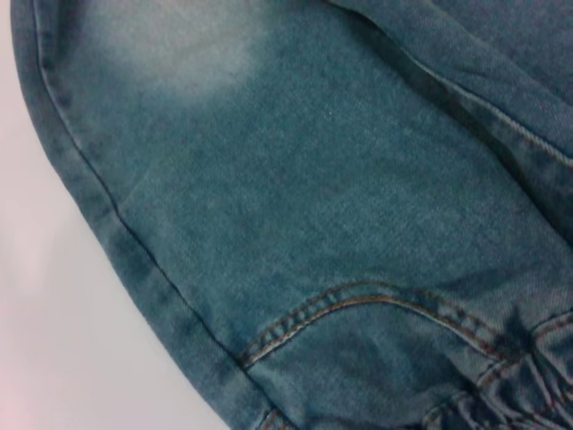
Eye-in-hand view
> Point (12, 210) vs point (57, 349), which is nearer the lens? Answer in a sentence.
Between point (57, 349) and point (12, 210), the nearer to the camera turns out to be point (57, 349).
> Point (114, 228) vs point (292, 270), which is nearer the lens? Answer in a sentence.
Between point (292, 270) and point (114, 228), the nearer to the camera turns out to be point (292, 270).
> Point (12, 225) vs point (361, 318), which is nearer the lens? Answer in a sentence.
Between point (361, 318) and point (12, 225), the nearer to the camera turns out to be point (361, 318).
